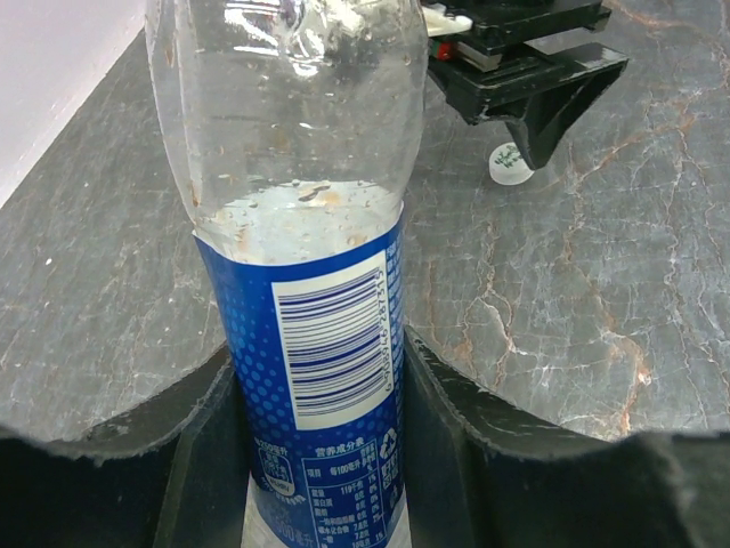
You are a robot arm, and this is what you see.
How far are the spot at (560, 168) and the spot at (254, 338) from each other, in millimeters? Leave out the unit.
301

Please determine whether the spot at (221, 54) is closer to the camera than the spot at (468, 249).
yep

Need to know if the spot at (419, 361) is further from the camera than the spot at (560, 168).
nope

